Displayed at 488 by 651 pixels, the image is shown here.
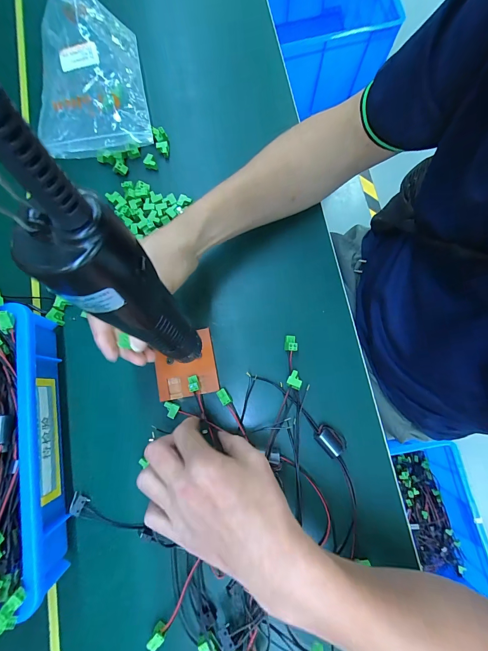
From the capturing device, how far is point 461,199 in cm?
25.9

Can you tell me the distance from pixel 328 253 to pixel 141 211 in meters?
0.254

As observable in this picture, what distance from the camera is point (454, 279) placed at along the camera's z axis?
0.288 metres

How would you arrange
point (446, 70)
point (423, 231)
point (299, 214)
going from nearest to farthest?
point (446, 70), point (423, 231), point (299, 214)

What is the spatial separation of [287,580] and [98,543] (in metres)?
0.237

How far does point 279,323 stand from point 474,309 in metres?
0.190

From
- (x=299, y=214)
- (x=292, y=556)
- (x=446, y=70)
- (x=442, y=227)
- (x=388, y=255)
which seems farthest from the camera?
(x=388, y=255)

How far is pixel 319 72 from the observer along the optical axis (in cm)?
85.0

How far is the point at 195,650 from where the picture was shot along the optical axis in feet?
1.009

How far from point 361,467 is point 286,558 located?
0.172 m

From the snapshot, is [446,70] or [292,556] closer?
[292,556]

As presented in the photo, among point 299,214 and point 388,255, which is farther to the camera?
point 388,255

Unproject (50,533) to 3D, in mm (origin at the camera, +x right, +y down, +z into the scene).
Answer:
(-192, 206, 292)

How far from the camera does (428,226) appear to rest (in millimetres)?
317

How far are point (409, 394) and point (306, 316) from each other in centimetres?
18.9

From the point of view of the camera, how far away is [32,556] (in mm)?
270

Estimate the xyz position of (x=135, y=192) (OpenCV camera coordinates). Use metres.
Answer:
(-0.147, -0.179, 0.399)

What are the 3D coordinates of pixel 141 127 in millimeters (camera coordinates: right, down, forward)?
(-139, -267, 401)

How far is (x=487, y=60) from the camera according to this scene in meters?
0.217

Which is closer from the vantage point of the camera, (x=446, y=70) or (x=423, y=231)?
(x=446, y=70)

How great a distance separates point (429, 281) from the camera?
0.333 m

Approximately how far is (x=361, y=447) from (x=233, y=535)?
0.643ft

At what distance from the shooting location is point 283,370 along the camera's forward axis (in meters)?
0.366
